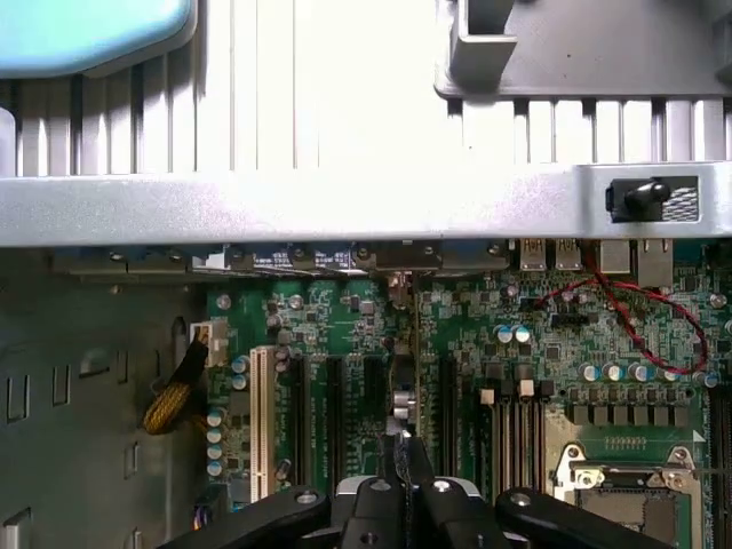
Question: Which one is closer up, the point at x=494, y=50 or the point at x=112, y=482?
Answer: point at x=112, y=482

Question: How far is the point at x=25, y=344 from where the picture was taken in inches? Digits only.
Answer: 5.5

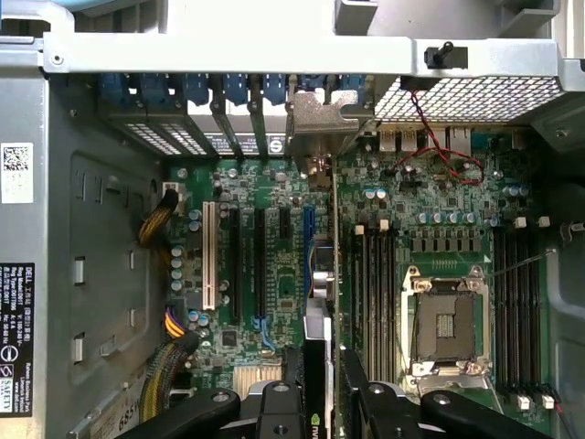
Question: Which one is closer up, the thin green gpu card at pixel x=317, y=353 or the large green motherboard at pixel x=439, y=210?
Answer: thin green gpu card

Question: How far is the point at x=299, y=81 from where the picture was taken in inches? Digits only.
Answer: 7.6

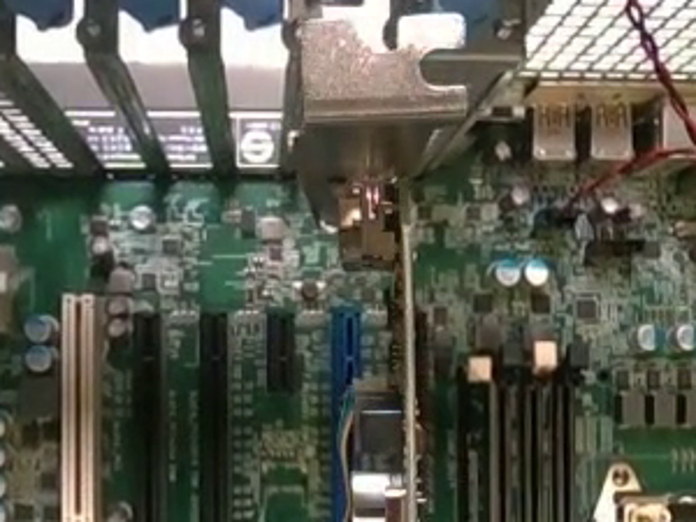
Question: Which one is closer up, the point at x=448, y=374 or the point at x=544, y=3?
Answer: point at x=544, y=3

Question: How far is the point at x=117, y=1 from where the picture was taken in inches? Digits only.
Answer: 6.9

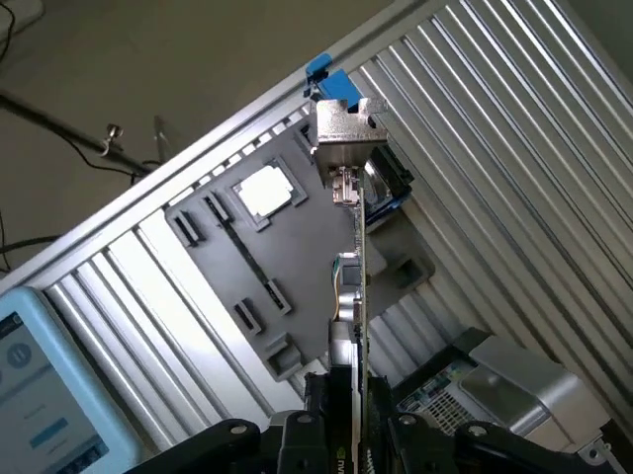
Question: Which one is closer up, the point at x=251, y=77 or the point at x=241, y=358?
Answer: point at x=241, y=358

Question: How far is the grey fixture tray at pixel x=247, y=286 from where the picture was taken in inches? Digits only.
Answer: 16.1

